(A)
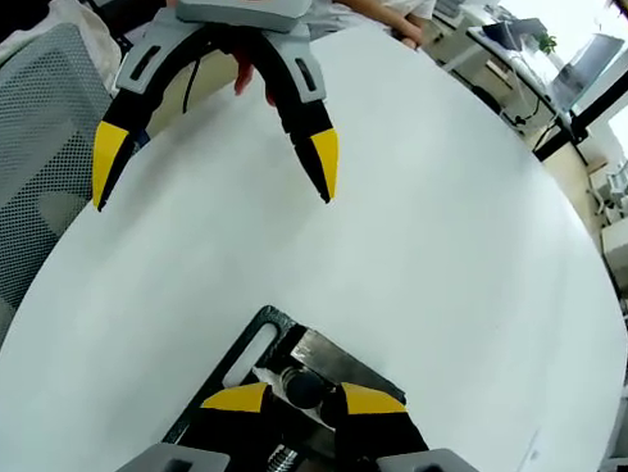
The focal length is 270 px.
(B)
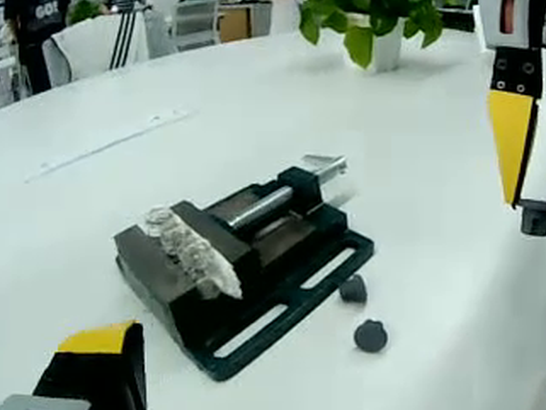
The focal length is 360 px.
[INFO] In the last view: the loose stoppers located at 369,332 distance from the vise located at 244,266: 3.1 inches
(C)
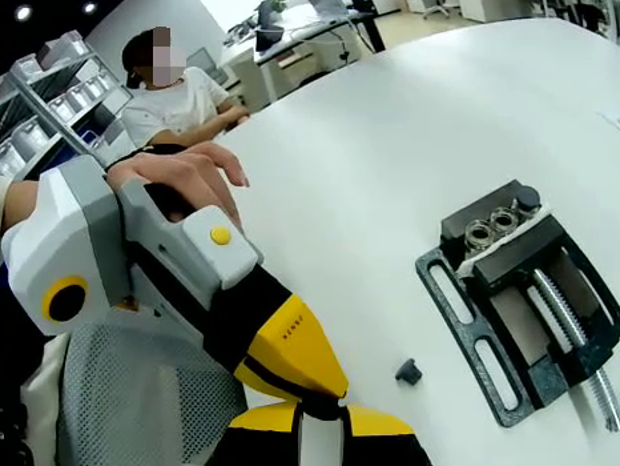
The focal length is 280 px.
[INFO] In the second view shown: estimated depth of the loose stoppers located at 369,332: 7.3 inches
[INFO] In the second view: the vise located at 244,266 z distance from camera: 8.1 inches
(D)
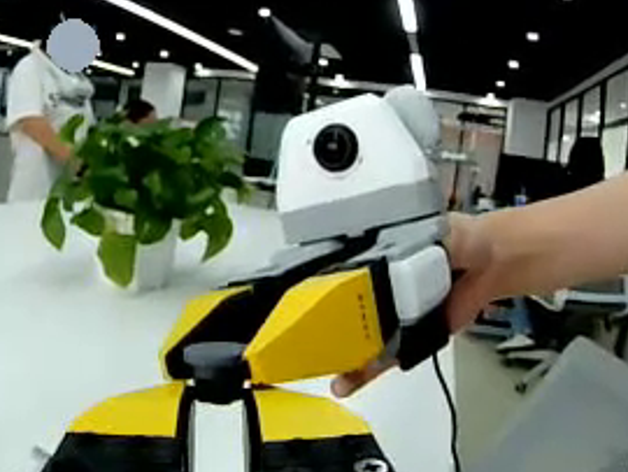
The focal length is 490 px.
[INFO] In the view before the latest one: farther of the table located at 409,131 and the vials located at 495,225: the table
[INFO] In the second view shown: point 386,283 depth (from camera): 9.1 inches
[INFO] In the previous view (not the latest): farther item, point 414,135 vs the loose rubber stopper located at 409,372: point 414,135
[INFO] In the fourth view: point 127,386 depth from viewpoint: 18.3 inches
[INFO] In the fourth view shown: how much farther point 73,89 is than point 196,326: 54.1 inches
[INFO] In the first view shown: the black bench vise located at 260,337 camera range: 7.1 inches
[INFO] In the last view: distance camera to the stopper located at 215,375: 4.3 inches
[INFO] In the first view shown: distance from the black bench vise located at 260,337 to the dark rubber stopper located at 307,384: 2.9 inches
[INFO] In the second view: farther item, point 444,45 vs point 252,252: point 444,45
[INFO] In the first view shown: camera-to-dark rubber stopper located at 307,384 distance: 4.6 inches
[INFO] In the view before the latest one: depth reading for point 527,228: 6.1 inches
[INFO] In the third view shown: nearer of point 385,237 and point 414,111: point 385,237
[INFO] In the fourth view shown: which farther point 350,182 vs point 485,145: point 485,145
